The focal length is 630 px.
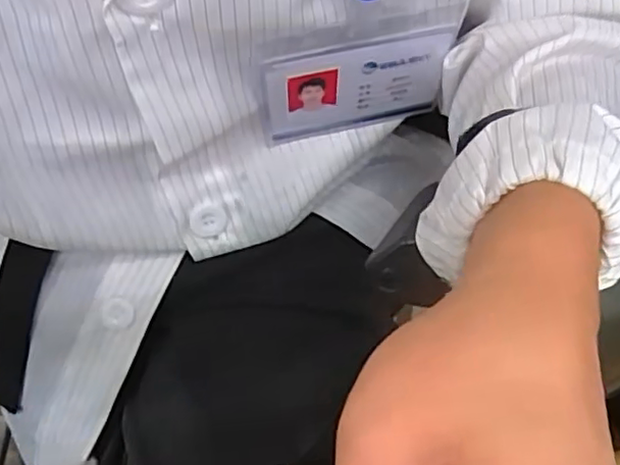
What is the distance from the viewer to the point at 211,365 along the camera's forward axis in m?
0.34

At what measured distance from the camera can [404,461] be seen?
0.478 feet

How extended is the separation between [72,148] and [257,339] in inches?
5.47

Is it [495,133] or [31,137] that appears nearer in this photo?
[495,133]

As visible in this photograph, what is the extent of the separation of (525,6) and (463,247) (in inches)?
4.75

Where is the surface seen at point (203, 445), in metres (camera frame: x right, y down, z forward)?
(-0.054, 0.108, 0.328)

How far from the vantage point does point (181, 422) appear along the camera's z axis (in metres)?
0.33

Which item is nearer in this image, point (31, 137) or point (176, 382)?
point (31, 137)

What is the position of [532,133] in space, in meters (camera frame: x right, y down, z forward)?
(0.076, -0.034, 0.212)

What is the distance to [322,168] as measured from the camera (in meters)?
0.35

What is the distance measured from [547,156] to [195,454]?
228mm

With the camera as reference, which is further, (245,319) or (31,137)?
(245,319)

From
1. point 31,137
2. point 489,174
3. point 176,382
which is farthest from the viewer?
point 176,382

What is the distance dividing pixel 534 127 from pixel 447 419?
11.5cm

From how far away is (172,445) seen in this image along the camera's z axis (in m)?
0.33

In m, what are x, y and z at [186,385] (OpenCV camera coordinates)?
(-0.065, 0.081, 0.338)

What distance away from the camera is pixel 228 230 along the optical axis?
0.35 meters

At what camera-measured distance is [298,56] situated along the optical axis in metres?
0.29

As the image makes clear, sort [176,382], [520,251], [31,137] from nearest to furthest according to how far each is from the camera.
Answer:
[520,251], [31,137], [176,382]

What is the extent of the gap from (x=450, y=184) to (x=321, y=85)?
10.4 cm

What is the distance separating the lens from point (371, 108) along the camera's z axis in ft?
1.10

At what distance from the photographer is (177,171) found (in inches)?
12.90

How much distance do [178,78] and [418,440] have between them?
7.58 inches
